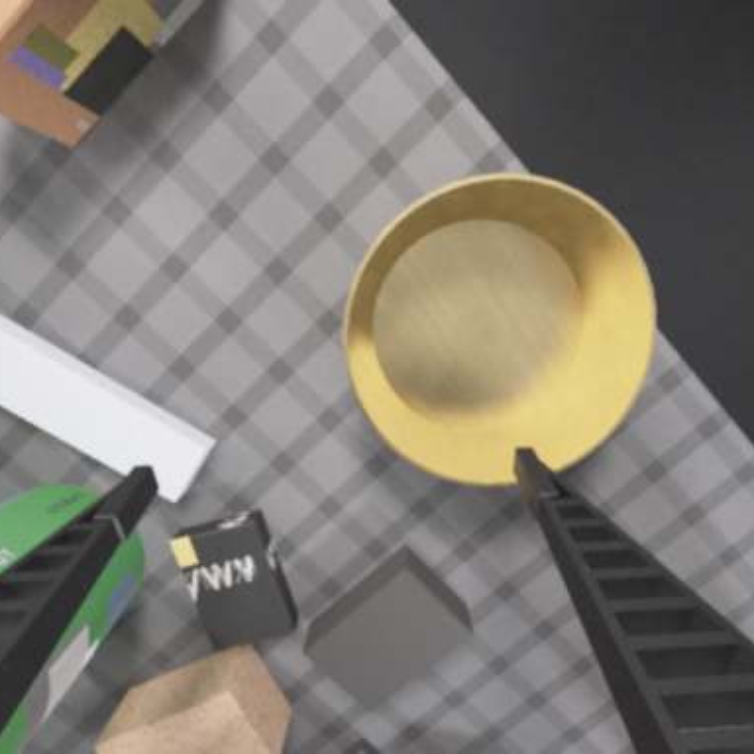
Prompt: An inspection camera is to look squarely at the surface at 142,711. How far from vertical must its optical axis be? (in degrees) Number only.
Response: 90

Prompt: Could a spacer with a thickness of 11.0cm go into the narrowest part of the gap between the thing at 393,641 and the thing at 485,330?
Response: no

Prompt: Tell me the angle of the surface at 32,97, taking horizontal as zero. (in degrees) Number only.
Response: 90

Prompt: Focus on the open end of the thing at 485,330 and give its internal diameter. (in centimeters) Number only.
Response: 9.1

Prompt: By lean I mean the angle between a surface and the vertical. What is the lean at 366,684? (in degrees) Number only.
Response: 90

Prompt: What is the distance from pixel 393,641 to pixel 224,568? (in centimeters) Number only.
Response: 7.5

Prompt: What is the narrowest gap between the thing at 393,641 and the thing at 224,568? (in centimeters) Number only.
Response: 0.5

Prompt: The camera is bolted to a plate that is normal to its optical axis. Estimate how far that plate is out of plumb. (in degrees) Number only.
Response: 78

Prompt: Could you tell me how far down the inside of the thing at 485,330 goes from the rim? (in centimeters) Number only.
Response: 3.2

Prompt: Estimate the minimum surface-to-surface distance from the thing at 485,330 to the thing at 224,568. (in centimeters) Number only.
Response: 7.1

